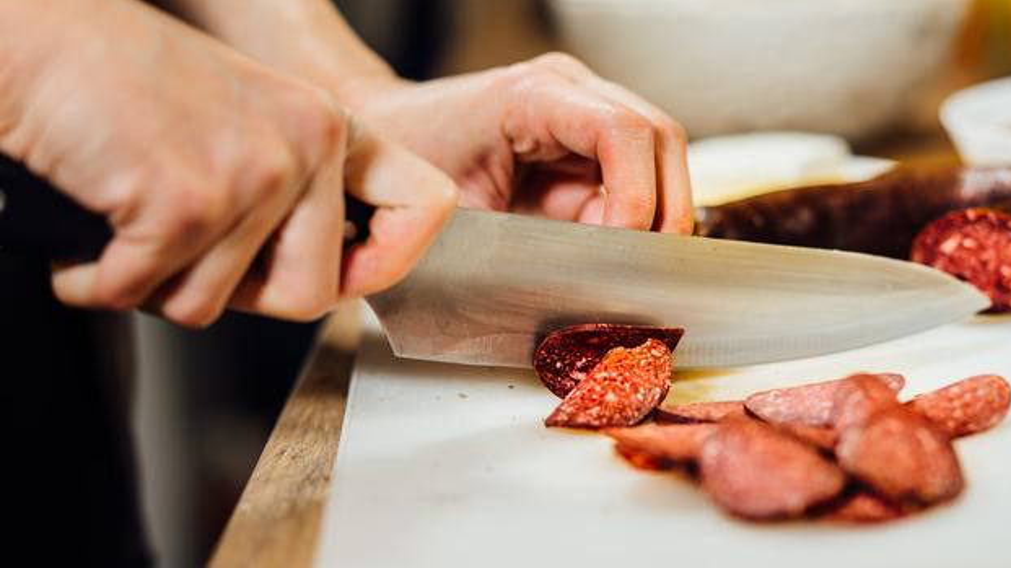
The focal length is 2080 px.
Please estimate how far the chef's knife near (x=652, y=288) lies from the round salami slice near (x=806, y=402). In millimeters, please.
71 millimeters.
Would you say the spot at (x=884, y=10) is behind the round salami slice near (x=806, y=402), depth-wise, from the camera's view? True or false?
True.
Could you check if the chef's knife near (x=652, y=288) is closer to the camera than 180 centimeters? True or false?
True.
